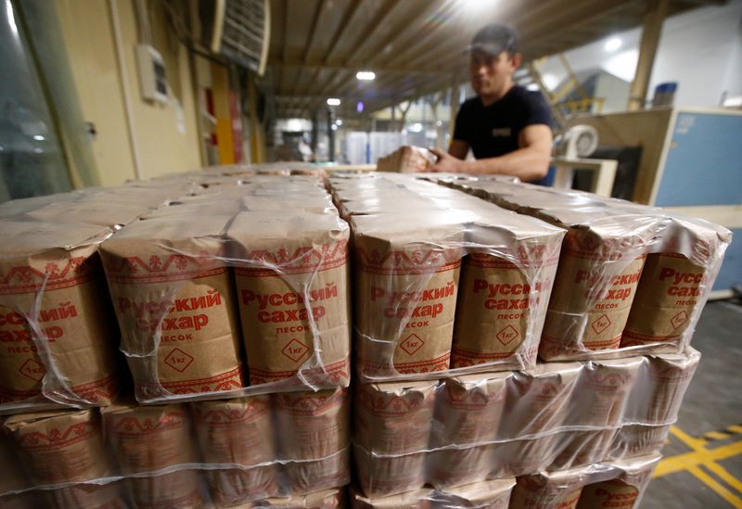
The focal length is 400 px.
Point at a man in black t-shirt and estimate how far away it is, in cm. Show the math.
Location: (499, 115)
Edge pixels: (495, 24), (501, 172)
Apparent size = sqrt((501 - 495)**2 + (172 - 24)**2) = 148 px
True size ~ 60.1 cm
Depth = focal length * true size / apparent size = 400 * 60.1 / 148 = 162.4 cm
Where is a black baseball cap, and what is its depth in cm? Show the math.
Location: (494, 39)
Edge pixels: (466, 46), (518, 36)
Apparent size = sqrt((518 - 466)**2 + (46 - 36)**2) = 53 px
True size ~ 20.4 cm
Depth = focal length * true size / apparent size = 400 * 20.4 / 53 = 154.0 cm
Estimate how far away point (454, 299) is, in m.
0.702
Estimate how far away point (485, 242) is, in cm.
67.0
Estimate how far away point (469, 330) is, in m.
0.717
